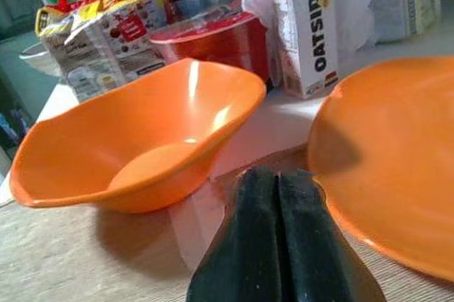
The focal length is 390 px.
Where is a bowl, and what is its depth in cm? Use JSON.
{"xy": [129, 151], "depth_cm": 34.7}
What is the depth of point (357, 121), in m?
0.29
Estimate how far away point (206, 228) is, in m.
0.25
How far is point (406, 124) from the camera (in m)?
0.27
